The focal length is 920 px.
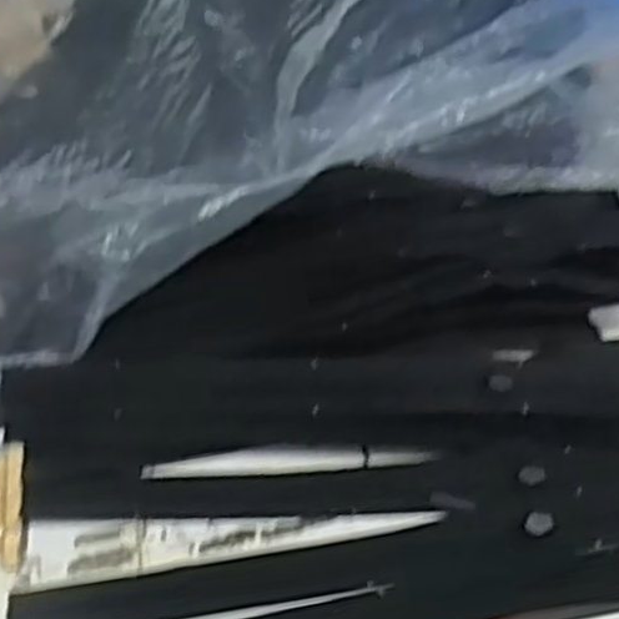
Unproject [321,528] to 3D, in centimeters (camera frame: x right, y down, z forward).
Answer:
(0.6, 11.2, 47.8)

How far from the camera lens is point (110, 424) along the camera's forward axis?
523 mm

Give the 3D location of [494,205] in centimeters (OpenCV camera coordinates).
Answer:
(11.9, -6.7, 59.7)

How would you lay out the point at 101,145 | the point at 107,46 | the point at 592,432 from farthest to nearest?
the point at 107,46, the point at 101,145, the point at 592,432

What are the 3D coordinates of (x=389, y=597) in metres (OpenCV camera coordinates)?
(0.038, 0.136, 0.446)

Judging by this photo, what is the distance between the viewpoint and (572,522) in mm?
470

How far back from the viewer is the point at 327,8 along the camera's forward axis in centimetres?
61.4

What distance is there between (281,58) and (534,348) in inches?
9.54

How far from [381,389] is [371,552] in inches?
3.78

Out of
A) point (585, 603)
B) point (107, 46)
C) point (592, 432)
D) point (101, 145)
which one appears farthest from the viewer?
point (107, 46)

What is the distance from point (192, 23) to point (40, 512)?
34.1 centimetres

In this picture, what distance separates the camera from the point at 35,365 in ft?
1.726

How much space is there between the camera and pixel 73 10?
70.0 cm

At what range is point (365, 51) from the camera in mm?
571

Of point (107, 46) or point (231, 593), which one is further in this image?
point (107, 46)

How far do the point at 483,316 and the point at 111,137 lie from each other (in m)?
0.264

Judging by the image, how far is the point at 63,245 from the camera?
1.699 feet

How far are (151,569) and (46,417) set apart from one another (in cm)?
11.1

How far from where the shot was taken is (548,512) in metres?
0.472

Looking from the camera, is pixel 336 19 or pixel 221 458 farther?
pixel 336 19

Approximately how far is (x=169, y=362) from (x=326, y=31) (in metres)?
0.237

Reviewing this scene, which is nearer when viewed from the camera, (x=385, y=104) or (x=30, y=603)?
(x=30, y=603)

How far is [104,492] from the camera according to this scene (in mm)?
500
